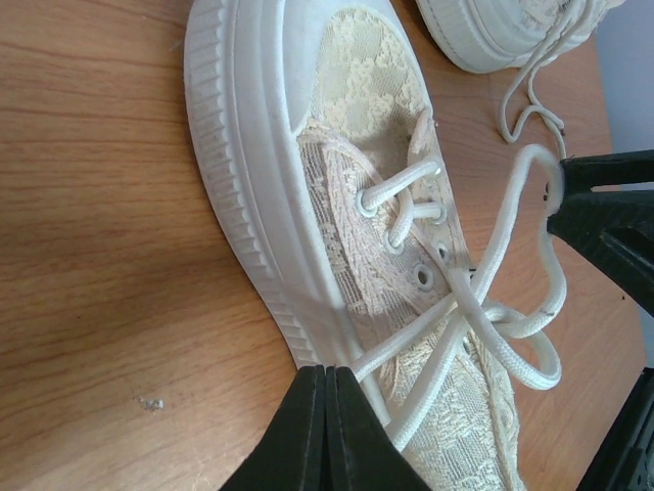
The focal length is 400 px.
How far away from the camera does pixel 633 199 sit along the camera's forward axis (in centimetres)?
13.0

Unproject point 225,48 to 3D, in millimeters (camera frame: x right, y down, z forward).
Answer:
(-29, -59, 117)

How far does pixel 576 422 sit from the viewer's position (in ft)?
1.173

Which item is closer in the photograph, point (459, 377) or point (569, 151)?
point (459, 377)

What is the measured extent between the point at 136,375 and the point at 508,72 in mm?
358

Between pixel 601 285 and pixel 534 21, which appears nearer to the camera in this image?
pixel 534 21

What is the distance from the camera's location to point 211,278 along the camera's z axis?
0.458ft

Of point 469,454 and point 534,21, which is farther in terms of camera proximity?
point 534,21

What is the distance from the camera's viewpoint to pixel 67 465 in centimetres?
10.6

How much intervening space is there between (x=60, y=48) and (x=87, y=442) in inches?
4.46

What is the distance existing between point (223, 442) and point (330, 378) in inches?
2.90

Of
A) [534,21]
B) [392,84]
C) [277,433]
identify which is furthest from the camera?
[534,21]

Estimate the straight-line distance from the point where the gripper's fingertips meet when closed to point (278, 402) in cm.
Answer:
6.5

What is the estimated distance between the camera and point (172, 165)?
5.31 inches

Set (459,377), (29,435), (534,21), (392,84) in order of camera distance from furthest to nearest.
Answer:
(534,21), (392,84), (459,377), (29,435)

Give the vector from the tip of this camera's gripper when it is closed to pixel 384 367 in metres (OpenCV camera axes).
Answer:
(0.018, 0.001, 0.023)

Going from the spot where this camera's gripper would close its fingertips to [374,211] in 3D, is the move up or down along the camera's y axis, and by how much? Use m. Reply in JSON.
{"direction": "up", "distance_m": 0.046}

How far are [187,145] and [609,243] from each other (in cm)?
15.3

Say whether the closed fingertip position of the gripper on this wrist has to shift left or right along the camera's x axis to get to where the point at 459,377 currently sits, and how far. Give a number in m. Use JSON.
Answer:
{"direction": "right", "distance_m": 0.042}

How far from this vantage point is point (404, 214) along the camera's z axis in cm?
12.8

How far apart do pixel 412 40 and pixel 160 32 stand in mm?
162

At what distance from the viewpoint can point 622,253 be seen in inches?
5.46

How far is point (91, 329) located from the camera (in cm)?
11.4

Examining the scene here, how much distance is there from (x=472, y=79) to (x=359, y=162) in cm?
21.9

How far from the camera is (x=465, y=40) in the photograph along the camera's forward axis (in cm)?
24.2

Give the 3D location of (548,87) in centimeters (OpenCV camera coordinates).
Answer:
(22.8, -16.2, 40.1)

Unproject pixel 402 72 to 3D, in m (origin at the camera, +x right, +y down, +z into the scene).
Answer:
(0.029, -0.065, 0.147)
